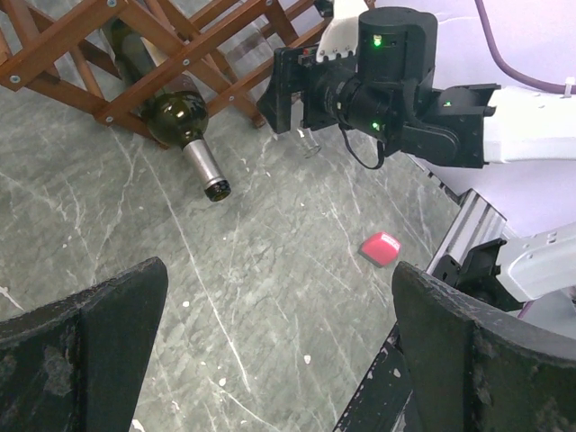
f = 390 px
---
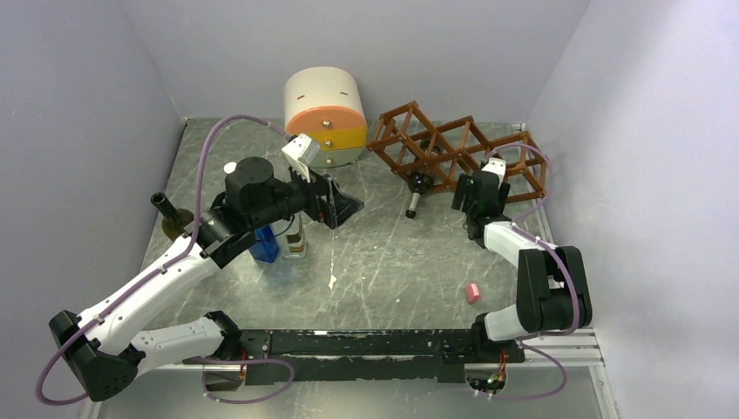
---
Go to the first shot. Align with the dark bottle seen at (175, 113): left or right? left
